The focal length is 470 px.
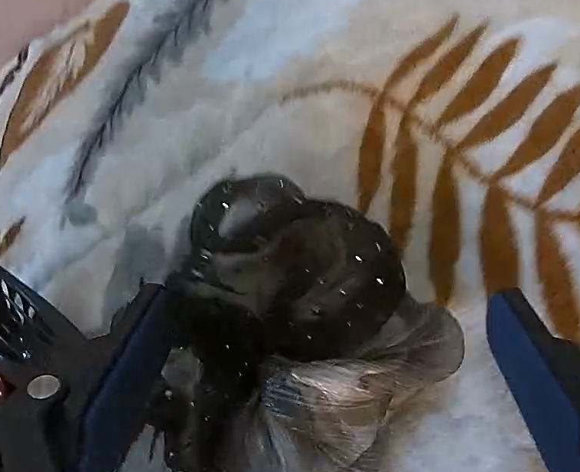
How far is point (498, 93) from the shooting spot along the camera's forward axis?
0.161 m

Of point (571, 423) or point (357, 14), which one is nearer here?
point (571, 423)

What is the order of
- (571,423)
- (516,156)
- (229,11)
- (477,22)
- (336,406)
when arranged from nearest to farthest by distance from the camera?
(571,423), (336,406), (516,156), (477,22), (229,11)

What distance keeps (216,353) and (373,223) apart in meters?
0.054

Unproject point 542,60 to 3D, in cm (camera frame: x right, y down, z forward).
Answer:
(9.9, -6.7, 15.6)

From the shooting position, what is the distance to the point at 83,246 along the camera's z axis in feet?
0.763

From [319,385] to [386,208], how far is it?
0.073 m

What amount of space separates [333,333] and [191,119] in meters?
0.152

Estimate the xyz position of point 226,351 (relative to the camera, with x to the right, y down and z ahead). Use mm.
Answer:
(-17, 31, 122)

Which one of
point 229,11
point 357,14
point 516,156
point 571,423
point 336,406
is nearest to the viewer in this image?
point 571,423

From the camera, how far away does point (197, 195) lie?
0.682 ft

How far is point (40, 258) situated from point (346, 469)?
210mm

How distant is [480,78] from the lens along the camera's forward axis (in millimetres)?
166

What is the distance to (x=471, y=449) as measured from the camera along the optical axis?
119 millimetres

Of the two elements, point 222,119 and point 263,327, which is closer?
point 263,327

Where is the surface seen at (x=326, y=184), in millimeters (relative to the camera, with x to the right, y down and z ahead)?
(14, -20, 177)

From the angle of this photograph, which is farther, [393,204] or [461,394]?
[393,204]

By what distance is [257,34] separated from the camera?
9.13 inches

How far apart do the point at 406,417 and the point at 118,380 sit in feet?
0.288

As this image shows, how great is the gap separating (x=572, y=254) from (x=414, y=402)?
6.7 cm

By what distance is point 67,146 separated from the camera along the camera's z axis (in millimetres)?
279

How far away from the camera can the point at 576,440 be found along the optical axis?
0.063 m

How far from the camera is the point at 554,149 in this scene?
142mm
